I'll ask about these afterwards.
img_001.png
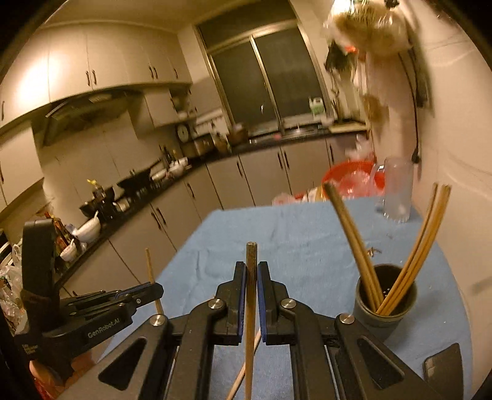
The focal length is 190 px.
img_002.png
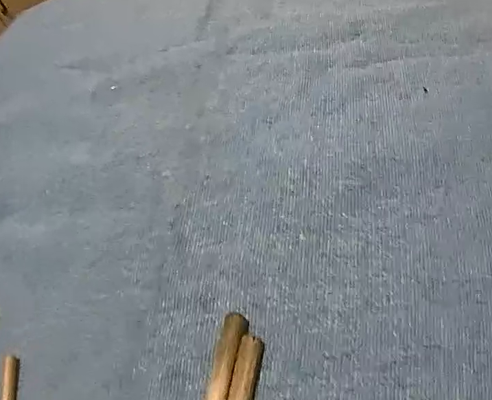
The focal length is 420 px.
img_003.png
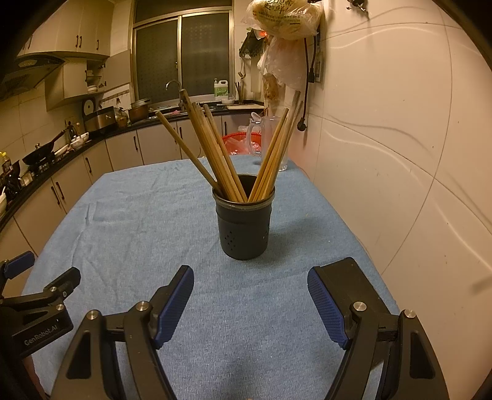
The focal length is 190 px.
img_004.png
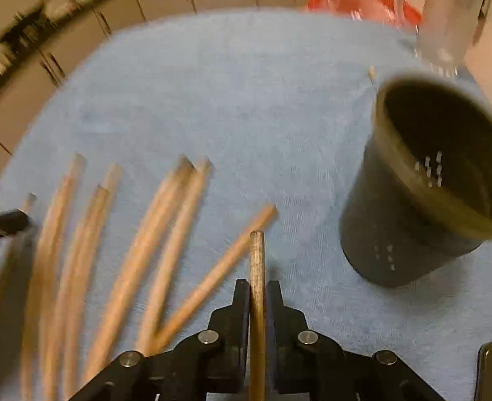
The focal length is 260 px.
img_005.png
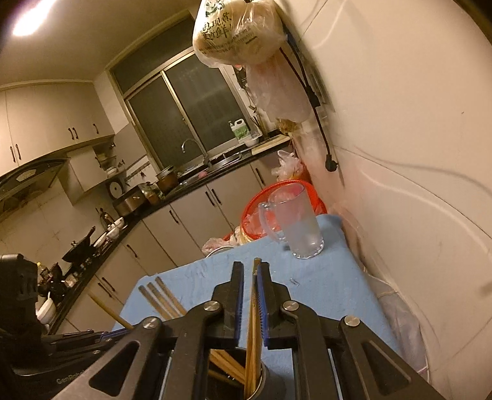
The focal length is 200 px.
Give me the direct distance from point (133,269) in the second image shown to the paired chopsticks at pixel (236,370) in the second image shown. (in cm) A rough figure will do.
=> 6
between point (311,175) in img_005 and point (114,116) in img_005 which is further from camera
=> point (114,116) in img_005
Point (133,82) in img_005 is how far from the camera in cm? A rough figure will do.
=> 171
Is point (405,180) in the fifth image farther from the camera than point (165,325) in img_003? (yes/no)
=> Yes.
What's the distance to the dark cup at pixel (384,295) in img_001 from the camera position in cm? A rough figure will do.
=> 20
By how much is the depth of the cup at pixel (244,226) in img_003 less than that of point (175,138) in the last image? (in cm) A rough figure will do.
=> 175
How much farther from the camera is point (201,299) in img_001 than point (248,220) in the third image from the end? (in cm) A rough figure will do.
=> 13
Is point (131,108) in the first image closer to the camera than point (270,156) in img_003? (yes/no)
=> No.
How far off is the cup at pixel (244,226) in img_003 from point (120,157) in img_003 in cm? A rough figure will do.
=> 171
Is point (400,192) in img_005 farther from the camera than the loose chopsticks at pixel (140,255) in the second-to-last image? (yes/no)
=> Yes.
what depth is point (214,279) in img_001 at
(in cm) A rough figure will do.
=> 41
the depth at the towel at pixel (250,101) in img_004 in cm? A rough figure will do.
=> 22
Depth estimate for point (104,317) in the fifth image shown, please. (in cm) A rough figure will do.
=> 83
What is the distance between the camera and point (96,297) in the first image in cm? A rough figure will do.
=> 15
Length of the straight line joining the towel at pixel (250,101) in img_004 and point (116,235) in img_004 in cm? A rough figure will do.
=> 16
